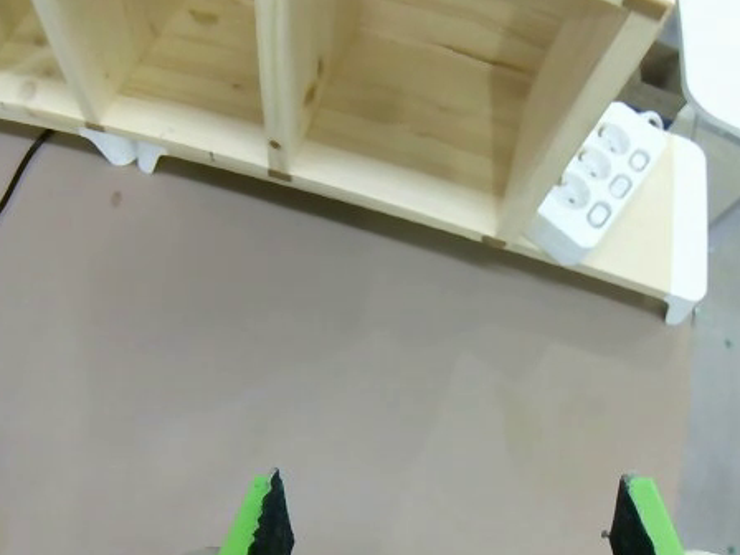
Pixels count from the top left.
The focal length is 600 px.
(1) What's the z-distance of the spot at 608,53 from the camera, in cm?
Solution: approximately 28.3 cm
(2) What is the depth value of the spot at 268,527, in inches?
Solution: approximately 4.7 in
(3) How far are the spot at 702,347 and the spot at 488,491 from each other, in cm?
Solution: approximately 136.2 cm
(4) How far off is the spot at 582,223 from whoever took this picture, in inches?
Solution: approximately 18.8 in
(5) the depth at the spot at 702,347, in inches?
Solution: approximately 60.3 in
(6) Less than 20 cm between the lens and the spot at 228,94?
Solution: no
